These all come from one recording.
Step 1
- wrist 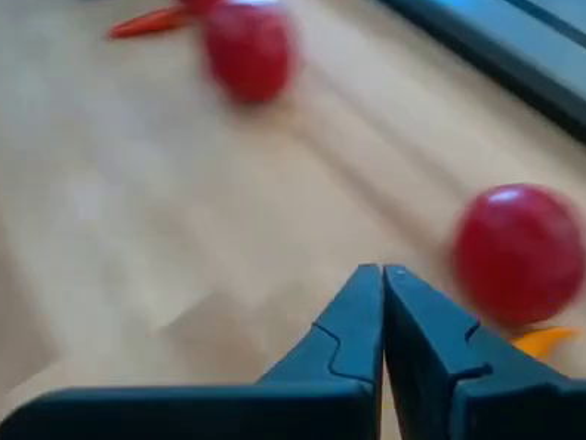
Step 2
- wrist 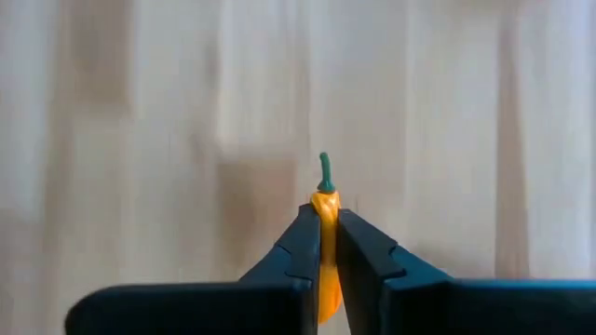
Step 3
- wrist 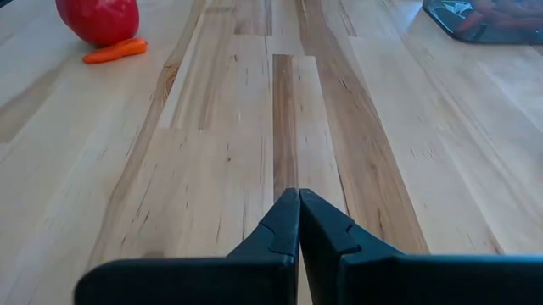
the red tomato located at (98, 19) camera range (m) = 0.237
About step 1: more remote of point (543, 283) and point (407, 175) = point (407, 175)
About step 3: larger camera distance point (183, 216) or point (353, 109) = point (353, 109)
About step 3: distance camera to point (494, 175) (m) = 0.193
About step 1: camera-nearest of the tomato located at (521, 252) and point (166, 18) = tomato located at (521, 252)
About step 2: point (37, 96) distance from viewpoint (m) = 0.149
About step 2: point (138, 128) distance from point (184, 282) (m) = 0.078
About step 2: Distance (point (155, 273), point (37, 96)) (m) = 0.106
